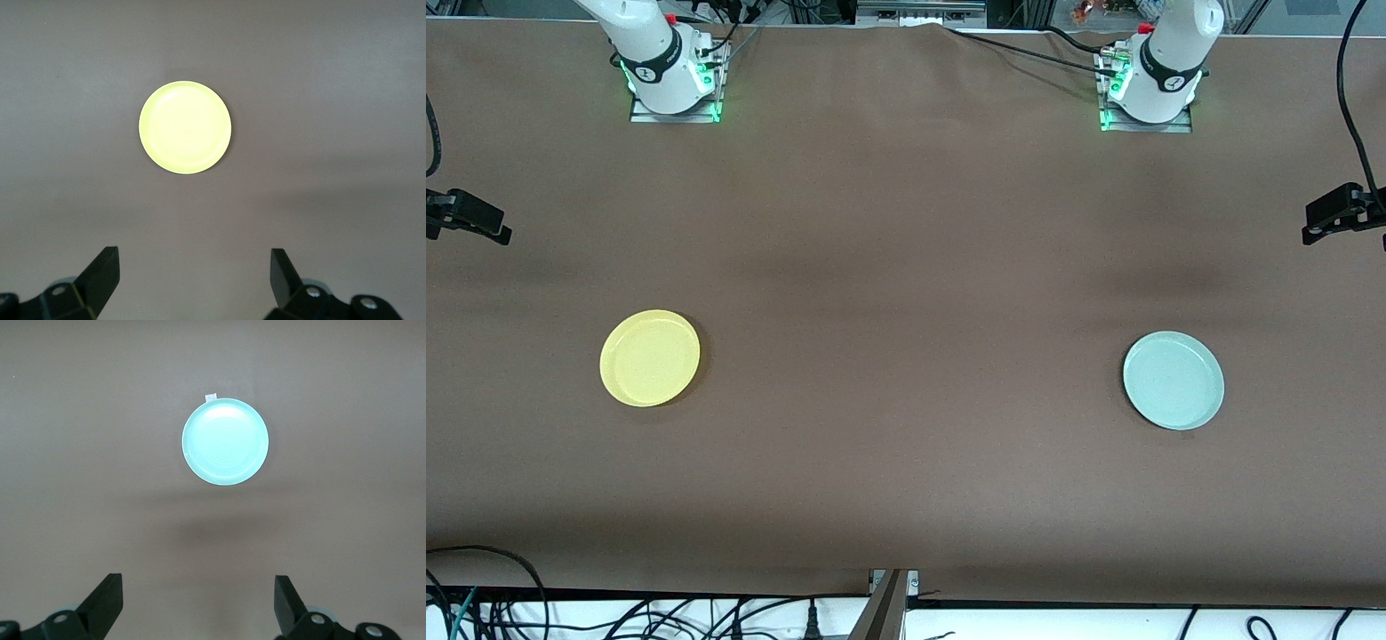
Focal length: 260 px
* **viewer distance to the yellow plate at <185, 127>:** 527 mm
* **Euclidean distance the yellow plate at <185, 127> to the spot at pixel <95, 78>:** 211 mm
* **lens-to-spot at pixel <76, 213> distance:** 582 mm
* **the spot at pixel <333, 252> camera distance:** 572 mm
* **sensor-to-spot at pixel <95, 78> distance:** 524 mm
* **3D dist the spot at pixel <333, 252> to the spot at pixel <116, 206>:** 498 mm
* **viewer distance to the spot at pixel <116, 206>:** 574 mm
